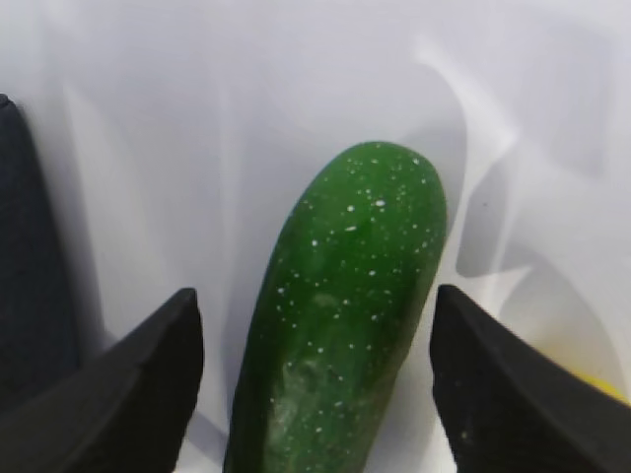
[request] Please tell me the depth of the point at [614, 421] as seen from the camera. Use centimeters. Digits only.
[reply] 6.7
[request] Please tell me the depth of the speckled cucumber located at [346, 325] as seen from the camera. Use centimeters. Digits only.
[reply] 11.6
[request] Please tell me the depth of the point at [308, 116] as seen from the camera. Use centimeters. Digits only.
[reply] 15.1
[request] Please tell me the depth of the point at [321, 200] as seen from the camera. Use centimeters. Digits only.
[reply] 11.9
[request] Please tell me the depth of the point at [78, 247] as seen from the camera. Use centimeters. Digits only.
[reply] 22.2
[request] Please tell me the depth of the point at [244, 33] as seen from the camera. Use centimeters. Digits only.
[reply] 15.7
